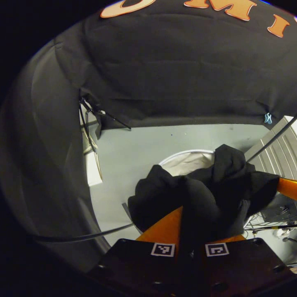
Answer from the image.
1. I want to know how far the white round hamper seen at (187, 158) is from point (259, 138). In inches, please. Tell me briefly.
About 38.3 inches.
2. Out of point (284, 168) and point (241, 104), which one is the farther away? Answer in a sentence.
Point (241, 104), it's more distant.
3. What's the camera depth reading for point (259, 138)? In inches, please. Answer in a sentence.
Its depth is about 35.5 inches.
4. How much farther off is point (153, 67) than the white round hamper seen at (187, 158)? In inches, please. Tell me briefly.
About 4.0 inches further away.
